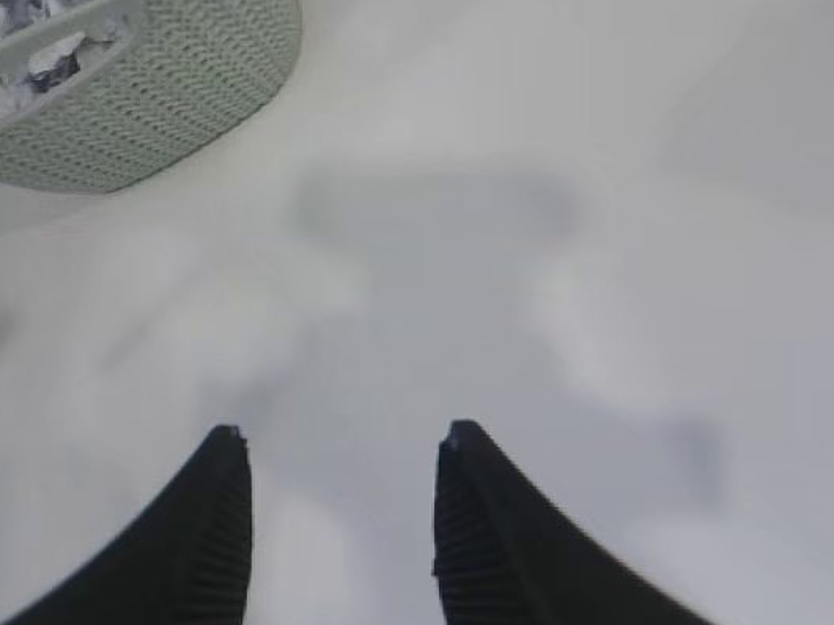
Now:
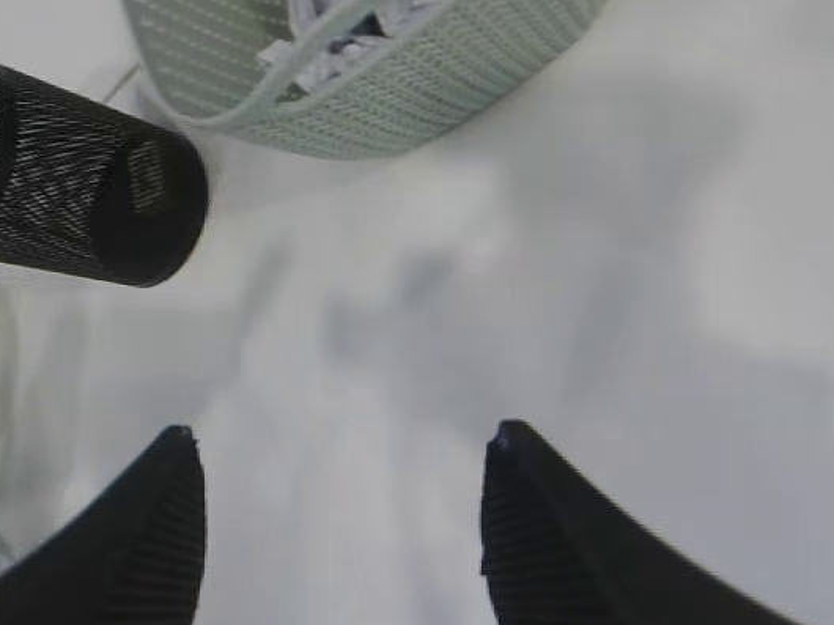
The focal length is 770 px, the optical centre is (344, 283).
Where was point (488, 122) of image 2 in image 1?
[191, 168]
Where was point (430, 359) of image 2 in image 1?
[126, 384]
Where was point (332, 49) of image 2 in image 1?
[38, 89]
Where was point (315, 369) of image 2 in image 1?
[20, 396]
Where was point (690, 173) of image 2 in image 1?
[340, 221]
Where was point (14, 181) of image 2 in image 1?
out of view
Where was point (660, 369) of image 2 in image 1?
[309, 387]
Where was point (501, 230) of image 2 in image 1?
[194, 265]
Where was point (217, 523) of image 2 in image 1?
out of view
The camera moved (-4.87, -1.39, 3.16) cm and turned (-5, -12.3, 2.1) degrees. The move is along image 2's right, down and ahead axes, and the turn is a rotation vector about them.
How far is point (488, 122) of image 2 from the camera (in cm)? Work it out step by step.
Same point in image 1: (191, 168)
Lens distortion: small
Corrected for the turn = (191, 168) rotated by (5, 12.3, -2.1) degrees = (352, 104)
Parallax in x = 352 − 488 = -136 px
Pixels from centre = 352 − 344 = 8 px
Depth = (focal length × move right − pixels from centre × move ahead) / parallax = (770 × (-4.87) − 8 × 3.16) / (-136) = (-3749.9 − 25.28) / (-136) = -3775.18 / (-136) = 27.8 cm
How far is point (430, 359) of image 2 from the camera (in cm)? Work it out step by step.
Same point in image 1: (126, 384)
Lens distortion: small
Corrected for the turn = (126, 384) rotated by (5, 12.3, -2.1) degrees = (300, 318)
Parallax in x = 300 − 430 = -130 px
Pixels from centre = 300 − 344 = -44 px
Depth = (focal length × move right − pixels from centre × move ahead) / parallax = (770 × (-4.87) − (-44) × 3.16) / (-130) = (-3749.9 − (-139.04)) / (-130) = -3610.86 / (-130) = 27.8 cm
